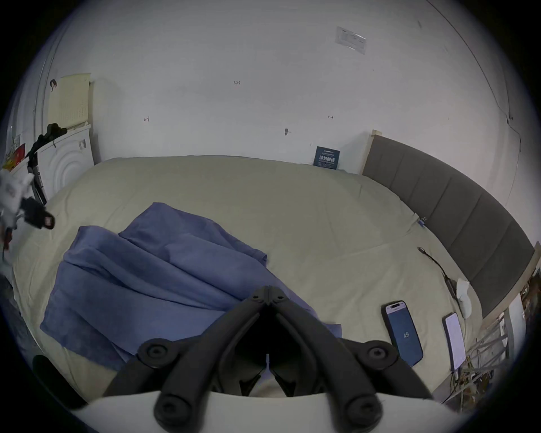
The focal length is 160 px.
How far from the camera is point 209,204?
1.441 feet

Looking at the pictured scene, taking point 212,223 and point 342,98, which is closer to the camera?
point 212,223

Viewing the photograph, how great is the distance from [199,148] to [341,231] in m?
0.97

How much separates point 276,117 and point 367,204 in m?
0.72

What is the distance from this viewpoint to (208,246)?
250 mm

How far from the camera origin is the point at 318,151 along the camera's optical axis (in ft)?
3.24

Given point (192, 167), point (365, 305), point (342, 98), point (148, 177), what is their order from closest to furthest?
point (365, 305), point (148, 177), point (192, 167), point (342, 98)

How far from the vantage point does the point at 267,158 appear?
3.270 feet

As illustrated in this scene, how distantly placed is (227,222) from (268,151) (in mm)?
737

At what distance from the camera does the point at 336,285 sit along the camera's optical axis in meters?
0.27

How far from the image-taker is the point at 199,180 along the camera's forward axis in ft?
1.86

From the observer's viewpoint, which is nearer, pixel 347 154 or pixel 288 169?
pixel 288 169

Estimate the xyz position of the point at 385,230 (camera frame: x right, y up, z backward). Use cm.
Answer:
(36.6, -4.4, -42.4)

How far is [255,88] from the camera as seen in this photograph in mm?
742

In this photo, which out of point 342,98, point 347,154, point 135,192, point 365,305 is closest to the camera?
point 365,305

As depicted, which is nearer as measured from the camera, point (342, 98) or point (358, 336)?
point (358, 336)

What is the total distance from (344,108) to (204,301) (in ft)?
3.88

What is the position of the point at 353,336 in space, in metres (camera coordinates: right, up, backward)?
(0.136, -0.196, -0.191)

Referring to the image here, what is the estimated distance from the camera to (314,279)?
28.2 centimetres

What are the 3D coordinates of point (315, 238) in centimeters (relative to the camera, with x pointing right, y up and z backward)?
(10.8, -5.2, -37.5)

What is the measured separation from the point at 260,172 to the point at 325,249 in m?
0.48

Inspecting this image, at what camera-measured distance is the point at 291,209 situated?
0.47 metres

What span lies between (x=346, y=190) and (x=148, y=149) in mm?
1296
